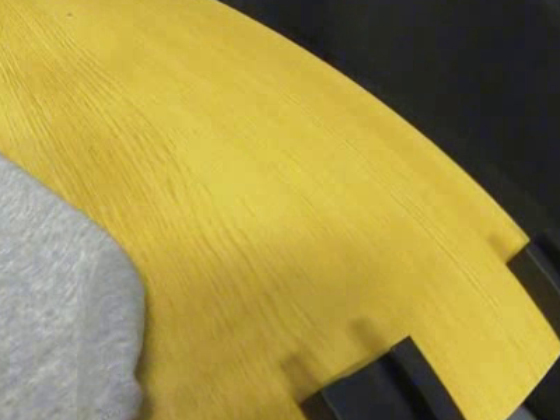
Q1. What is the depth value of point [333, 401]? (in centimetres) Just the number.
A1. 15.4

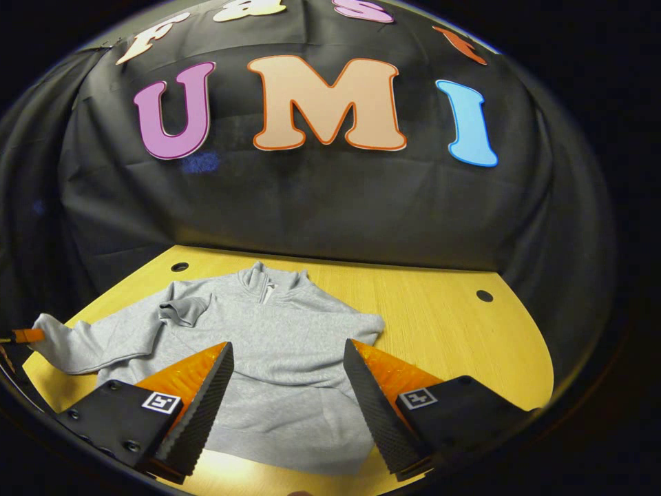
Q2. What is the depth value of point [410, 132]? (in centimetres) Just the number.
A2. 45.7

